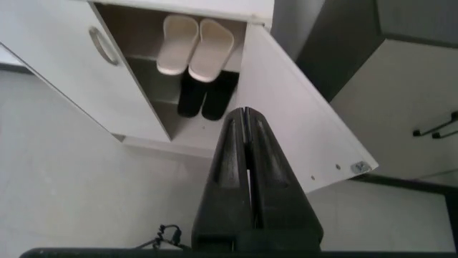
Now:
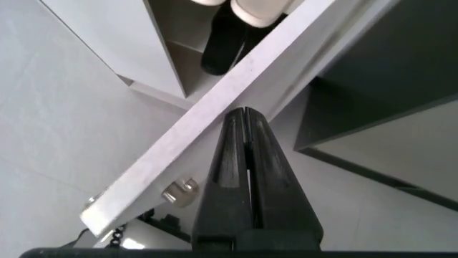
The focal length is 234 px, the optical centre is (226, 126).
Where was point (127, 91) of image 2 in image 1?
[121, 147]
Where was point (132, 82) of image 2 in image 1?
[124, 137]
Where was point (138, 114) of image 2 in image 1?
[132, 164]
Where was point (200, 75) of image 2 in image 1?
[178, 121]
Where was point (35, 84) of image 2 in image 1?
[39, 156]
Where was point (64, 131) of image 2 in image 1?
[67, 192]
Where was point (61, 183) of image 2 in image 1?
[68, 240]
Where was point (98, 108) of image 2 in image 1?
[96, 166]
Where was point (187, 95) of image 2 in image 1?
[171, 139]
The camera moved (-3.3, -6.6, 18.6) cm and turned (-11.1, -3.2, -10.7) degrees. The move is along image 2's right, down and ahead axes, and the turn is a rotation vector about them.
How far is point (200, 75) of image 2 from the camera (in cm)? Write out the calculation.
Same point in image 1: (178, 121)
Lens distortion: small
Without the rotation = (178, 121) rotated by (11.1, 3.2, 10.7) degrees = (196, 68)
Disparity in y = 68 - 75 = -7 px, too small to triangulate
Depth ≈ 83.4 cm
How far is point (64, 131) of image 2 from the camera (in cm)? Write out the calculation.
Same point in image 1: (67, 192)
Lens distortion: small
Without the rotation = (67, 192) rotated by (11.1, 3.2, 10.7) degrees = (84, 116)
Disparity in x = 84 - 64 = 20 px
Pixels from centre = 84 - 226 = -142 px
Depth = (focal length * move right - pixels from centre * move ahead) / disparity = (234 * (-3.3) - (-142) * 18.6) / 20 = (-772.2 - (-2641.2)) / 20 = 1869 / 20 = 93.5 cm
